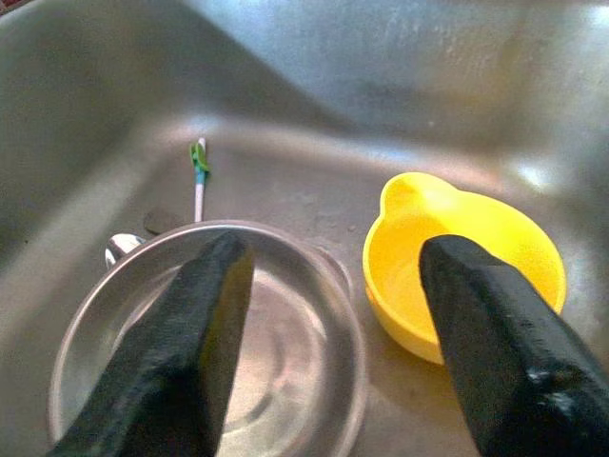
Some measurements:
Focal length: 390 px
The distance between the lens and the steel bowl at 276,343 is 217 mm.
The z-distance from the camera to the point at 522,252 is 222 mm.
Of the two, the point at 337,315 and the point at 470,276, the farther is the point at 337,315.
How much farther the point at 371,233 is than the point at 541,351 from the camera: 166 mm.
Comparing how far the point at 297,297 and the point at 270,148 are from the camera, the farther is the point at 270,148.
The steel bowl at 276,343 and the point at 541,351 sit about 174 mm from each other.
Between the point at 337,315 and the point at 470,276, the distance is 133 mm.
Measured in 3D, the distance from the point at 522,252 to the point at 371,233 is 89 mm.
